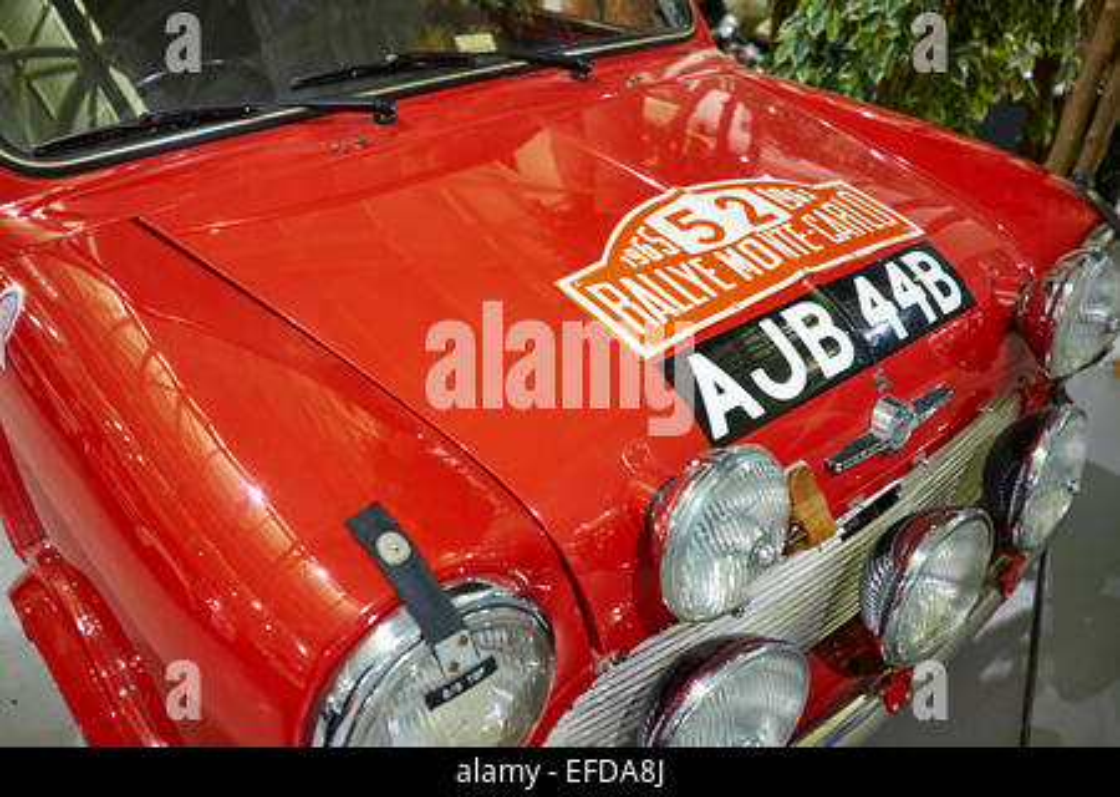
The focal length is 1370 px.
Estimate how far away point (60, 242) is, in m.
1.348
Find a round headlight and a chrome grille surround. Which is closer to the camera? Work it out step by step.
Round headlight: pixel (416, 676), depth ≈ 108.3 cm
Chrome grille surround: pixel (785, 594), depth ≈ 139.4 cm
Compare the depths: 108.3 < 139.4
Answer: round headlight
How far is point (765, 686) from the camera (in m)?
1.298
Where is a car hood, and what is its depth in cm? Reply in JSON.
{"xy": [523, 237], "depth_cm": 142.1}
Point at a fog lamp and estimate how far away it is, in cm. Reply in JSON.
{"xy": [720, 529], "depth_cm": 120.8}
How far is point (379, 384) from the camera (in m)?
1.239
